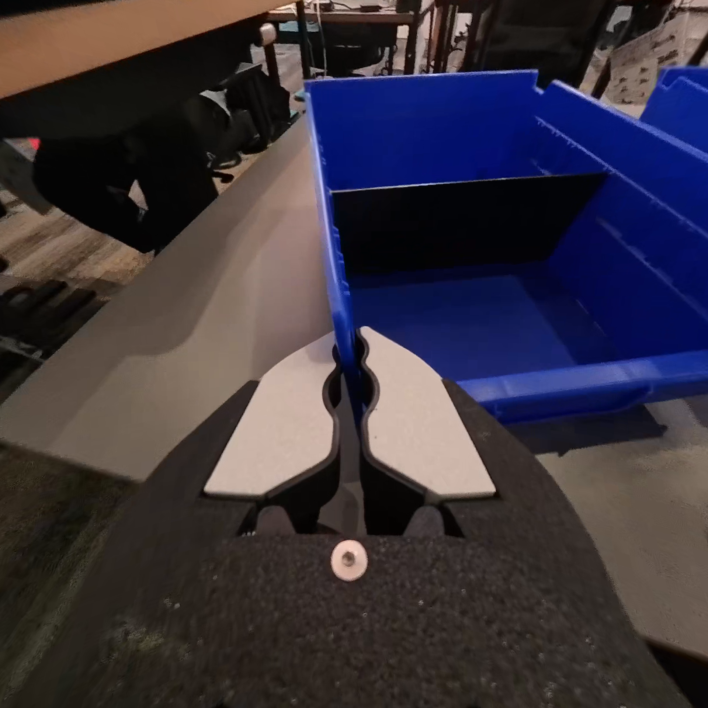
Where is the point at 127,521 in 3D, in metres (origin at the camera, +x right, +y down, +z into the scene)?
(-0.044, 0.033, 0.058)

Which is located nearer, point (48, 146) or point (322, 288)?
point (322, 288)

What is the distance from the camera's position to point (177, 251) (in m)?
0.285

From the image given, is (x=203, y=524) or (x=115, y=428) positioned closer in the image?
(x=203, y=524)

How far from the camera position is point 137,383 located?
19.9 centimetres

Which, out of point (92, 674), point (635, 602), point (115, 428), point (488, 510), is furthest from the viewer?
point (115, 428)

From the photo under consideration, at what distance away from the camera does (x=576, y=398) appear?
138 mm

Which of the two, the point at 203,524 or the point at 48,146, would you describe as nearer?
the point at 203,524

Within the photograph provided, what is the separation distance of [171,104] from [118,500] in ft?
3.164

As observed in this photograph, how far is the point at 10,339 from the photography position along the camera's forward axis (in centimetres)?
105.6

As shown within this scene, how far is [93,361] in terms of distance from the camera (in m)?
0.209

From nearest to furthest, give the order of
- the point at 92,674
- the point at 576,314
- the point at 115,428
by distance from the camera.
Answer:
the point at 92,674, the point at 115,428, the point at 576,314

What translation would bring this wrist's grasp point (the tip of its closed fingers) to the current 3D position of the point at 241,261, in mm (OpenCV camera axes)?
(-103, -76, 132)

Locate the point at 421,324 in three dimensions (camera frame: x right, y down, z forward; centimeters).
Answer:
(5.1, -2.2, 22.3)

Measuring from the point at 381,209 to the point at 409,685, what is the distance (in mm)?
220

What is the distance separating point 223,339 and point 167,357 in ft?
0.130

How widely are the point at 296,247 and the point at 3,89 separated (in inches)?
7.96

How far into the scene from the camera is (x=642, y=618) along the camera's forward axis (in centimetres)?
12.7

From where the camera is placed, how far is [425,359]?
0.205 metres

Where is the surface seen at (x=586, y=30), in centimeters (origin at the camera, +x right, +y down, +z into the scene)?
(98.7, -137.4, 126.2)

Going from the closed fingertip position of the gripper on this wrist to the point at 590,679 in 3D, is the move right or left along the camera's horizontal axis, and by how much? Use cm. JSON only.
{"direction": "right", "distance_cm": 3.1}

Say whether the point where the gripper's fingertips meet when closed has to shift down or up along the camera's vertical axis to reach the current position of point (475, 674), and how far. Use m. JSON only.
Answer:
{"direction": "down", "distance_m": 0.051}

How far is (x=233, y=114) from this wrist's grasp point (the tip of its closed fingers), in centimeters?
132.4

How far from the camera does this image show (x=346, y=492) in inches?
6.23

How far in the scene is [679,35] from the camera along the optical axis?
1505 millimetres

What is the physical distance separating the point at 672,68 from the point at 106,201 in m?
1.390

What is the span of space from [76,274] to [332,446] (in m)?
1.920
